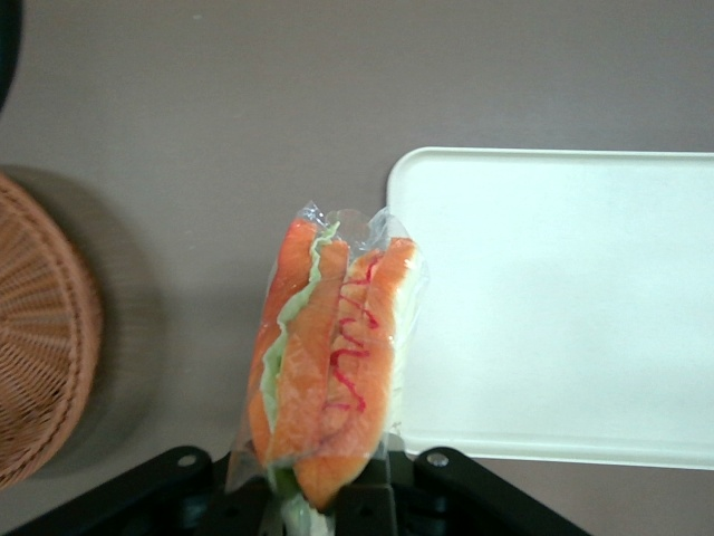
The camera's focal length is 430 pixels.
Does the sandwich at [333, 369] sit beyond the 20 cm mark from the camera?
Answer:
Nope.
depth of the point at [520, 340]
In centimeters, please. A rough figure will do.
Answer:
The point at [520, 340] sits about 38 cm away.
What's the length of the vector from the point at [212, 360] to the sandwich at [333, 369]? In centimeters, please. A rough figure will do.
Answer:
Roughly 32 cm in a straight line.
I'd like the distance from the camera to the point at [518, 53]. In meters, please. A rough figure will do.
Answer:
0.35 m, roughly.
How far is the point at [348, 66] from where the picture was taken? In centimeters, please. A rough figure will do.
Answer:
I'd say 36 cm.
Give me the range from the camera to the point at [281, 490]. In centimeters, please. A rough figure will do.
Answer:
The point at [281, 490] sits about 10 cm away.
